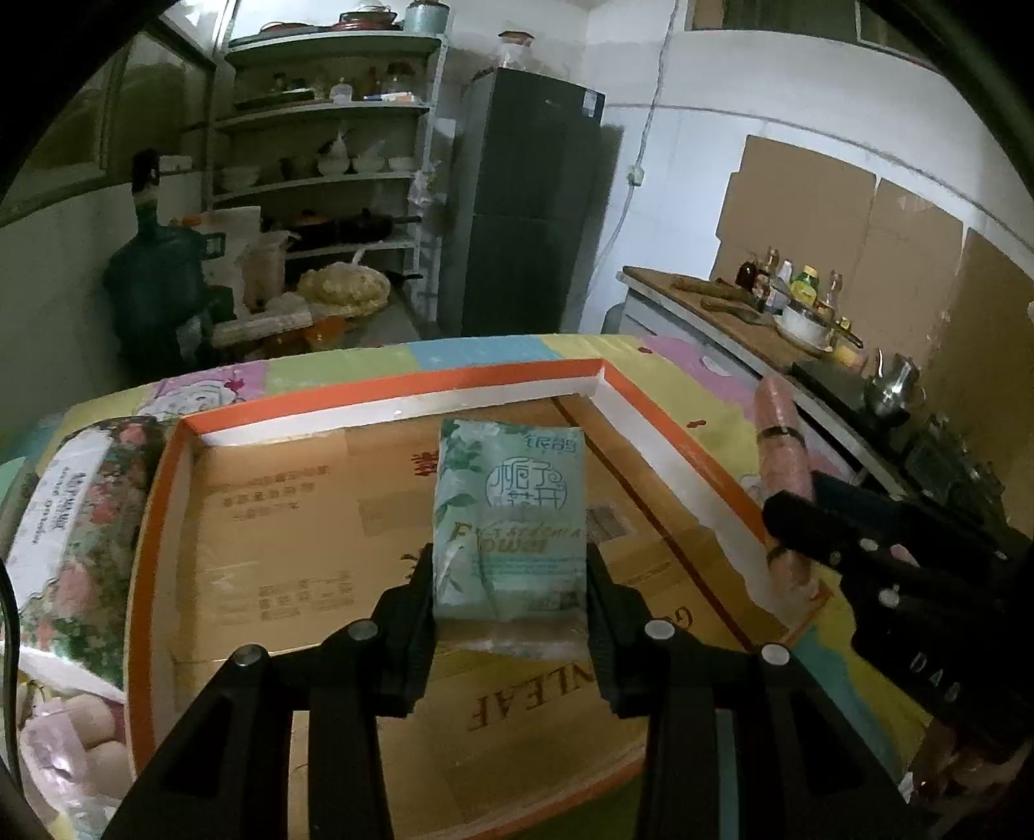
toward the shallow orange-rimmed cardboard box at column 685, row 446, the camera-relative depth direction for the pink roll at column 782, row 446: farther
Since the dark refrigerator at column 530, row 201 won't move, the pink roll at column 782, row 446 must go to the left in the image to meet it.
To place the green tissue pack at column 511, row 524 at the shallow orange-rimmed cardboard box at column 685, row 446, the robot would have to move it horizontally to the right in the image.
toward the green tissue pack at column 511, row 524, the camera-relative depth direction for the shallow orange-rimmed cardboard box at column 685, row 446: closer
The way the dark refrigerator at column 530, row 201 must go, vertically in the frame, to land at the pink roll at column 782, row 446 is down.
